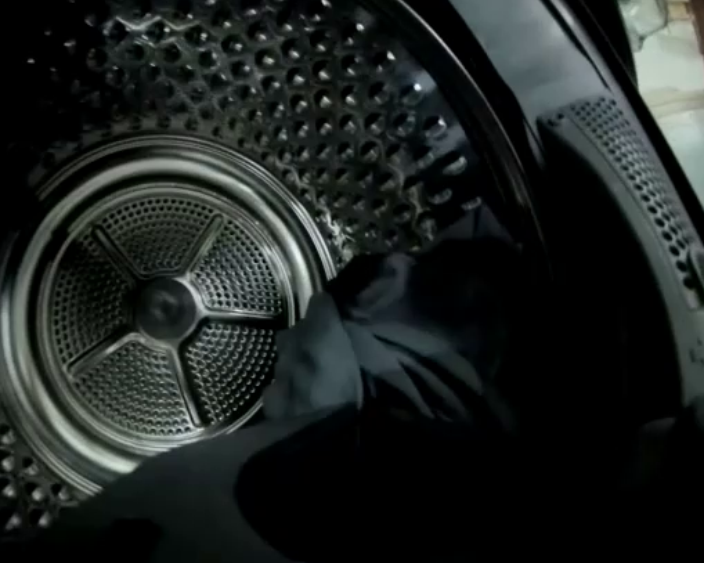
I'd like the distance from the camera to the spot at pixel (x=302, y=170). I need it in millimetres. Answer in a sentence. The spot at pixel (x=302, y=170) lies at roughly 344 millimetres from the camera.
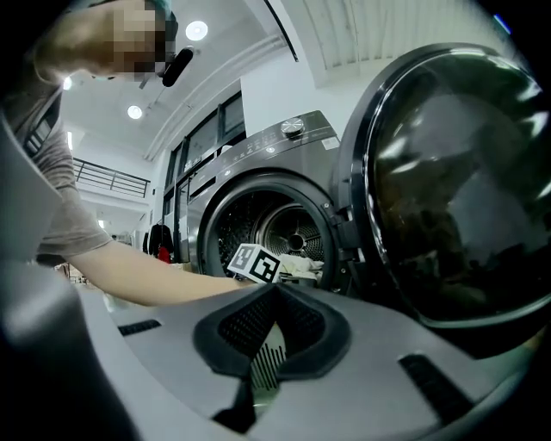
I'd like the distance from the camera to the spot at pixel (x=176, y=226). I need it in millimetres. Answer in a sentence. The spot at pixel (x=176, y=226) lies at roughly 2735 millimetres from the camera.
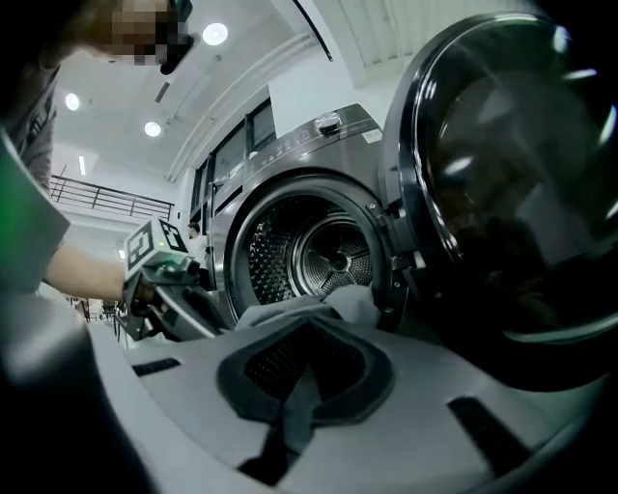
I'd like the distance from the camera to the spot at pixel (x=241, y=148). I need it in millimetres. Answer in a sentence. The spot at pixel (x=241, y=148) lies at roughly 2771 millimetres from the camera.
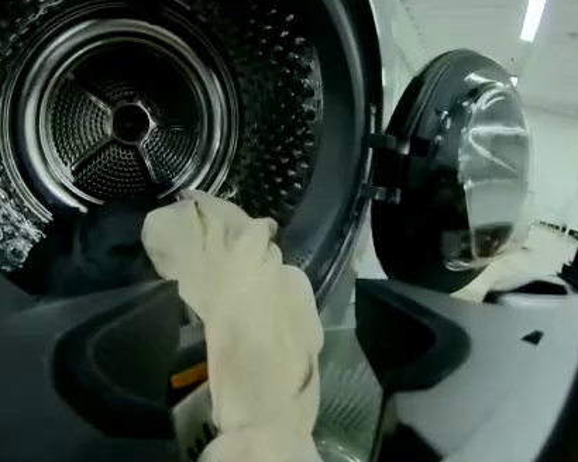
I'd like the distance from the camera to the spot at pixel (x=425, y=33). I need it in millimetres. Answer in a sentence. The spot at pixel (x=425, y=33) lies at roughly 2099 millimetres from the camera.
